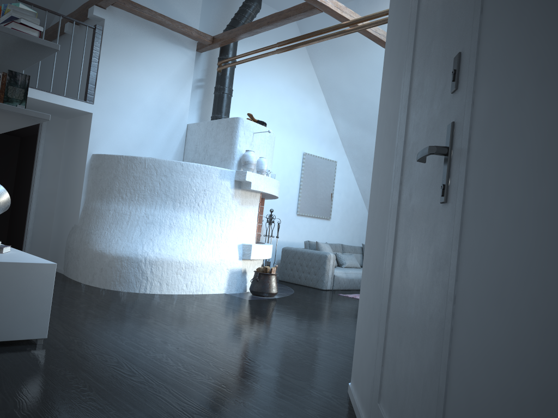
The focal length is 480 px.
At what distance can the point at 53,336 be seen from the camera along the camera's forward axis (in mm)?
3220

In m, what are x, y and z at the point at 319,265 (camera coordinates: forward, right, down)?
(7.90, 0.65, 0.93)

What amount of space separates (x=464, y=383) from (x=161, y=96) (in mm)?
6528

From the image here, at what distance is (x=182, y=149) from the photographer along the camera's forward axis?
716 cm

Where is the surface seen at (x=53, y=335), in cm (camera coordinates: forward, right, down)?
(325, -151, 85)

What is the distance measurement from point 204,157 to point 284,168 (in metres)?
2.38

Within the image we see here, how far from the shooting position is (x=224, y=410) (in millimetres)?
2262

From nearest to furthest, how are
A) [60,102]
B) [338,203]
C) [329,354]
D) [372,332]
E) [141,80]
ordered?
[372,332] < [329,354] < [60,102] < [141,80] < [338,203]

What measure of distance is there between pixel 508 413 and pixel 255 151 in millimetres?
5978

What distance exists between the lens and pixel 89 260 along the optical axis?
5654 mm

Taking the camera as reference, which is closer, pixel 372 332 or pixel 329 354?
pixel 372 332

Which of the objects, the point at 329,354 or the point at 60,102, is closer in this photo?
the point at 329,354

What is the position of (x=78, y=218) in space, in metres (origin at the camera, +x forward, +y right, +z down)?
(6.16, -2.55, 0.12)

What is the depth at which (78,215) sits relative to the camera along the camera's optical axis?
6186mm

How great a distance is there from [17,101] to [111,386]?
1792mm

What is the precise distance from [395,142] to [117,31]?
5442mm

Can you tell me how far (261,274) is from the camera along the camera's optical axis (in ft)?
20.6

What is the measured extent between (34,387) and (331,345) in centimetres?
225

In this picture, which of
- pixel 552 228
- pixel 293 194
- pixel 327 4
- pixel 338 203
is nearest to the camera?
pixel 552 228

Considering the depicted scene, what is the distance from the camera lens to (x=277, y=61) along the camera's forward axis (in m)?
8.64

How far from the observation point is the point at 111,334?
3.43m

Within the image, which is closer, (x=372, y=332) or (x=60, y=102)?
(x=372, y=332)

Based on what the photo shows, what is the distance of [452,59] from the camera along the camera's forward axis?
1392mm
